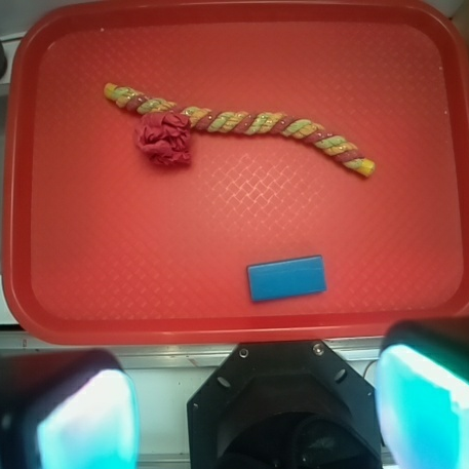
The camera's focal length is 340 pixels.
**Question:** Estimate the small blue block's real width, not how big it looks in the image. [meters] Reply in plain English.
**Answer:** I'd say 0.029 metres.

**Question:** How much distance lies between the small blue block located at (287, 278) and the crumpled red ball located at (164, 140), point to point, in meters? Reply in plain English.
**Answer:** That's roughly 0.145 metres.

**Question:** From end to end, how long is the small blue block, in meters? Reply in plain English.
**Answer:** That's around 0.062 metres.

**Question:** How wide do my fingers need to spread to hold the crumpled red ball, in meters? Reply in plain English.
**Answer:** Just about 0.041 metres.

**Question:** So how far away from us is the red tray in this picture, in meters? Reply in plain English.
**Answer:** 0.284 metres from the camera.

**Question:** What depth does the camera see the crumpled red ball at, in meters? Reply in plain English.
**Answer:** Around 0.258 metres.

